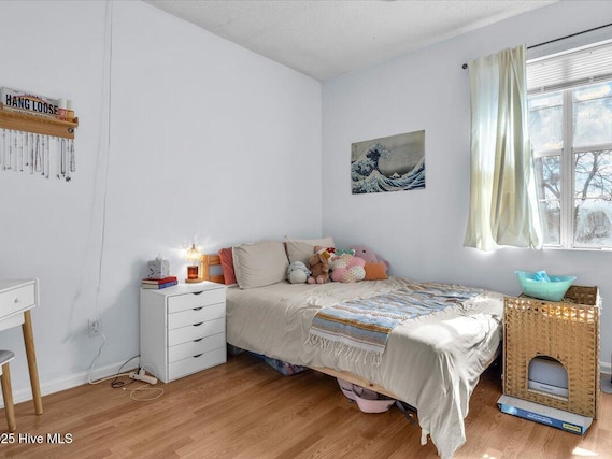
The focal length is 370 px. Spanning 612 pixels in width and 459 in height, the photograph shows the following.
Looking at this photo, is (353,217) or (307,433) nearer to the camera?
(307,433)

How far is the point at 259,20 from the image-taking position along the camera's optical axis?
3.07 m

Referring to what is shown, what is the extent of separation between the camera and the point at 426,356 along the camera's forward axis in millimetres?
1770

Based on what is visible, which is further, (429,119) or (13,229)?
(429,119)

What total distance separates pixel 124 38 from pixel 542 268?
3.61 metres

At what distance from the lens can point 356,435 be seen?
1907 millimetres

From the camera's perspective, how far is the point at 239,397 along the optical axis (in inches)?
93.2

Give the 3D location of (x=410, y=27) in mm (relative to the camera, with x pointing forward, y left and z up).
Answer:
(3117, -895, 1730)

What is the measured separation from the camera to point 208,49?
327 cm

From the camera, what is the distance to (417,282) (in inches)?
134

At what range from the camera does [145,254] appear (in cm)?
289

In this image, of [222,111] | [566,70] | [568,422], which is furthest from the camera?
[222,111]

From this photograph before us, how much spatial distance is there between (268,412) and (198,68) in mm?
2765

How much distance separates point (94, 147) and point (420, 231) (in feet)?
9.17

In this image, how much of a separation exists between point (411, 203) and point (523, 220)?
41.2 inches

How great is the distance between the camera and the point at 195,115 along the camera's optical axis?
3185mm

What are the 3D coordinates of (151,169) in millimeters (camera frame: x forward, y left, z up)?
(2913, 1204, 470)

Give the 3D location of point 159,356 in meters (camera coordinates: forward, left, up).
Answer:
(2.63, 1.03, -0.89)

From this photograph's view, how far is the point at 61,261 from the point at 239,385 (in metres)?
1.44

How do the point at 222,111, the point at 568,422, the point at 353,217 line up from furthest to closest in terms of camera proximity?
the point at 353,217
the point at 222,111
the point at 568,422

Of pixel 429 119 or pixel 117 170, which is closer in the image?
pixel 117 170

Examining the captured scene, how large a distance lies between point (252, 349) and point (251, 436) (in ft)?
2.70

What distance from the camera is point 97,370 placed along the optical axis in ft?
8.67
